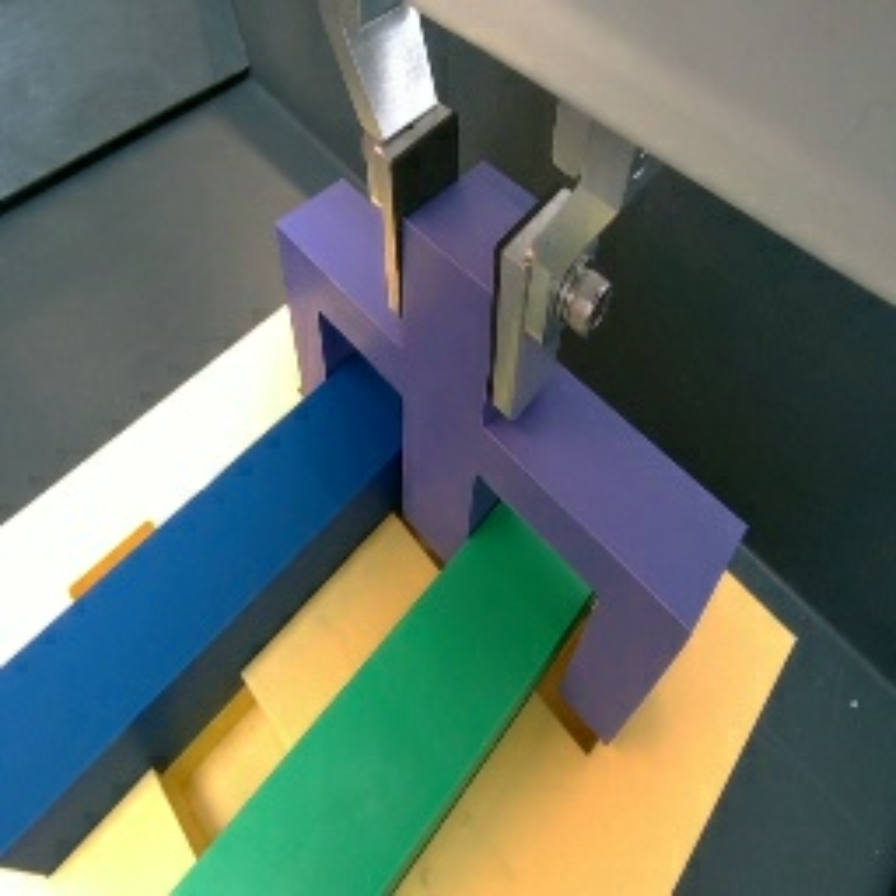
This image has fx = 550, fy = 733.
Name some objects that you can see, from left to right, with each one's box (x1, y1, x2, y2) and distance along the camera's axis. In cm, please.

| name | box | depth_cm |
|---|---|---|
| blue bar | [0, 357, 402, 875] | 15.6 |
| yellow wooden board | [0, 308, 298, 665] | 22.0 |
| yellow wooden board | [52, 774, 196, 896] | 16.2 |
| green bar | [175, 508, 588, 896] | 14.4 |
| yellow wooden board | [245, 518, 438, 746] | 18.7 |
| yellow wooden board | [399, 574, 794, 896] | 16.9 |

